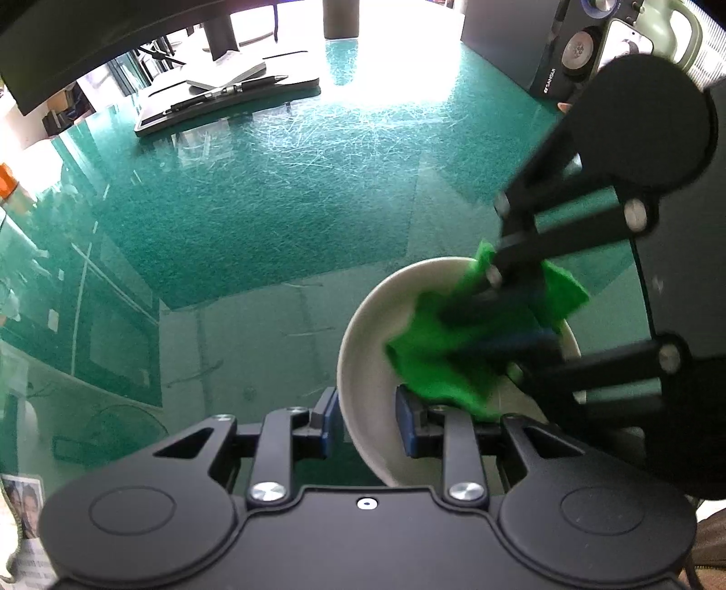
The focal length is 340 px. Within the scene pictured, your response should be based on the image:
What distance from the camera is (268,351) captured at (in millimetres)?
185

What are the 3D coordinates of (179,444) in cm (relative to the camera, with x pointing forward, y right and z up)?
(7.5, -5.1, -3.5)

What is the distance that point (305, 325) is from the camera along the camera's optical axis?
19.2 cm

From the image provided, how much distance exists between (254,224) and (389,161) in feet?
0.388

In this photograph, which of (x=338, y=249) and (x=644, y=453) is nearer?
(x=644, y=453)

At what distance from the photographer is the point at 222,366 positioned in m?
0.180

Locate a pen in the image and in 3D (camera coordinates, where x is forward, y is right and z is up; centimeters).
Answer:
(253, 84), at (28.5, -12.3, 24.6)

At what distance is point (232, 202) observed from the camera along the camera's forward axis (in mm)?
231

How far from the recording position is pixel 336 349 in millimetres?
187

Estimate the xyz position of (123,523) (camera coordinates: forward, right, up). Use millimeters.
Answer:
(42, -46, -39)

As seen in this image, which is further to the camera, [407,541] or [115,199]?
[115,199]

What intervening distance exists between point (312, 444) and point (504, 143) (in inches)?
12.14

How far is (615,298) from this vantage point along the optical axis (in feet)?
0.686

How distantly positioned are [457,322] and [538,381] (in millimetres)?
48

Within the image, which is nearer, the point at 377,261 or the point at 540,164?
the point at 540,164

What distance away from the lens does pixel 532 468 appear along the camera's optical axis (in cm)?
6.5

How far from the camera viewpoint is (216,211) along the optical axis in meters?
0.227

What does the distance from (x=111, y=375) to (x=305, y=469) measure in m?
0.144

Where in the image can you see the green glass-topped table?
(272,218)
